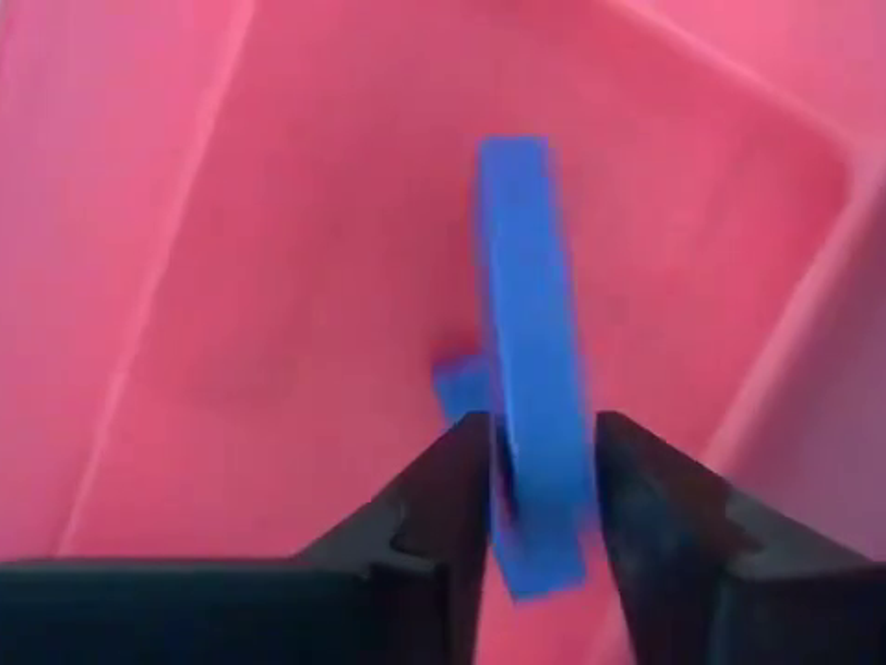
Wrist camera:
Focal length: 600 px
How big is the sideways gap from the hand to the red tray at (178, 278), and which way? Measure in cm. Left 9.4 centimetres
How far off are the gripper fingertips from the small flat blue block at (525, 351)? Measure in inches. 0.9 inches
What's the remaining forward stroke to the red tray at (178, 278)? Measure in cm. 5.7 centimetres
